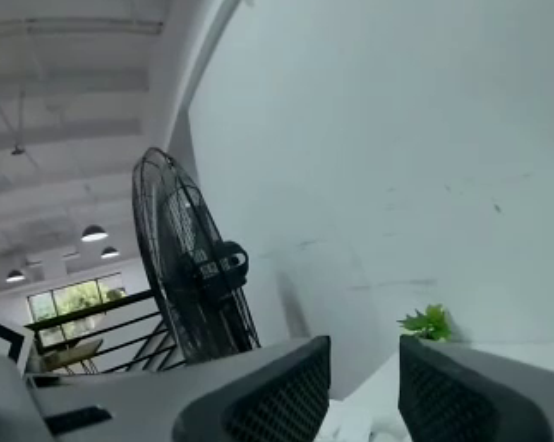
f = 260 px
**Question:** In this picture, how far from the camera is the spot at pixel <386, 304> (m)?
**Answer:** Approximately 0.552m.

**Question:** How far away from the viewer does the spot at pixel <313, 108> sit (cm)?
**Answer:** Approximately 65.1cm.

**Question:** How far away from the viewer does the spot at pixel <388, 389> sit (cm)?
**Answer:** Approximately 37.8cm.

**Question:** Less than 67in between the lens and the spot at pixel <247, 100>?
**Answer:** Yes.

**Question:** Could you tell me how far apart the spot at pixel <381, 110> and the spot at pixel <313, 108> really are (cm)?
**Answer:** Approximately 22.9cm.

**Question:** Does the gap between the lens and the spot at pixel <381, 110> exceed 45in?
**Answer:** No.

